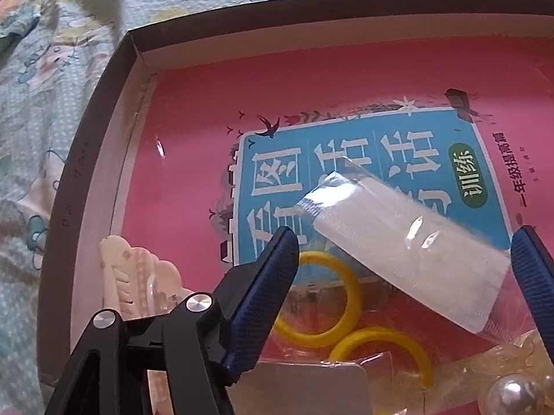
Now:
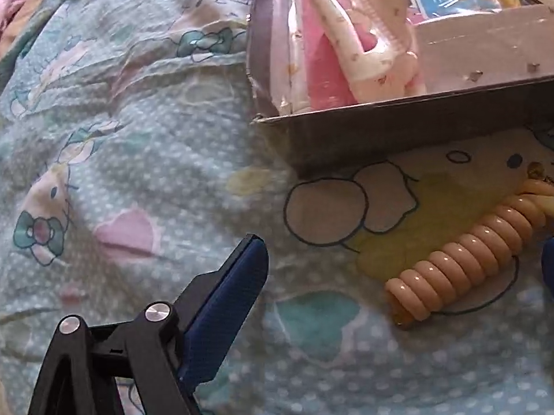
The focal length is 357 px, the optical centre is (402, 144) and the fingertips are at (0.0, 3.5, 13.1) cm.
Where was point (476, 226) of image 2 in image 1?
out of view
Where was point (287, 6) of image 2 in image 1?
[108, 213]
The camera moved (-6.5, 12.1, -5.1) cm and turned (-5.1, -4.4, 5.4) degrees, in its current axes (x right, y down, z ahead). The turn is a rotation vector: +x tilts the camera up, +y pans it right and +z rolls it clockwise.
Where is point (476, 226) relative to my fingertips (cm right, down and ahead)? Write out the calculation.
Match in image 1: out of view, so can't triangulate
Depth by eye ~ 11.7 cm
Right of the camera = (x - centre x) * depth / focal length = (476 - 402) * 11.7 / 357 = 2.4 cm
Down from the camera = (y - centre y) * depth / focal length = (226 - 144) * 11.7 / 357 = 2.7 cm
Offset = (right, down, depth) - fingertips = (2.4, 2.7, 11.7) - (0.0, 3.5, 13.1) = (2.4, -0.8, -1.4) cm
Between the fingers? maybe
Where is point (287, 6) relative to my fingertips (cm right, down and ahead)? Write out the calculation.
Match in image 1: (108, 213)
Lens distortion: too large to triangulate
Depth by eye ~ 19.7 cm
Right of the camera ~ -6.9 cm
Down from the camera ~ -8.4 cm
Offset = (right, down, depth) - fingertips = (-6.9, -8.4, 19.7) - (0.0, 3.5, 13.1) = (-6.9, -11.9, 6.6) cm
Between the fingers? no
